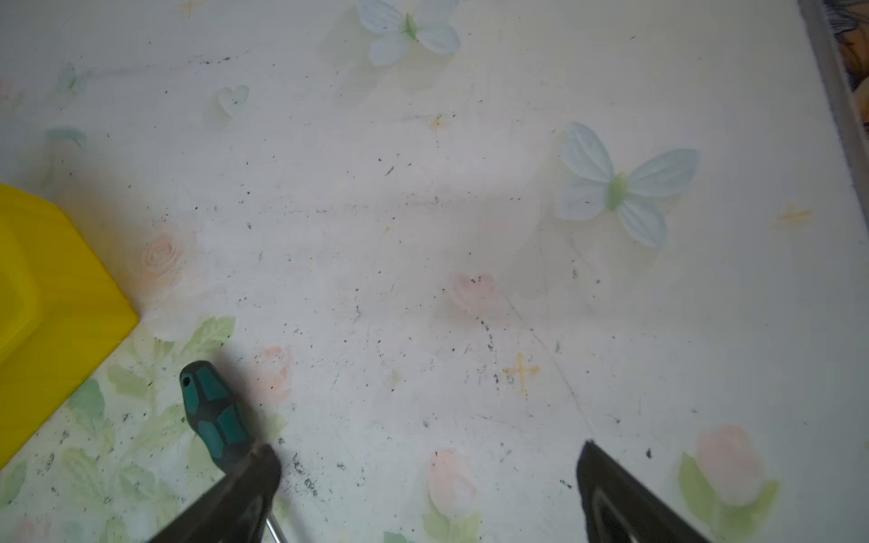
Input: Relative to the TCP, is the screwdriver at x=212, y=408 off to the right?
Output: nope
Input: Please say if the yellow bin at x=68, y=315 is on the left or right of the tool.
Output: left
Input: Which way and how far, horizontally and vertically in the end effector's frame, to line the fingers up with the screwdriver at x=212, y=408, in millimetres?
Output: left by 149 and down by 82
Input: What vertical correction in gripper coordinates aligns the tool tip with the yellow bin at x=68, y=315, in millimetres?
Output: down by 25
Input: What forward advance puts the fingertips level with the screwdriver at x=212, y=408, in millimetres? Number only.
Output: 95
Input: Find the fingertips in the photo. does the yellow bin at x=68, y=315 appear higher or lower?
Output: higher
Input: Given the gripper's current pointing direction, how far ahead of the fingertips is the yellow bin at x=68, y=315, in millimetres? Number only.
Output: 121
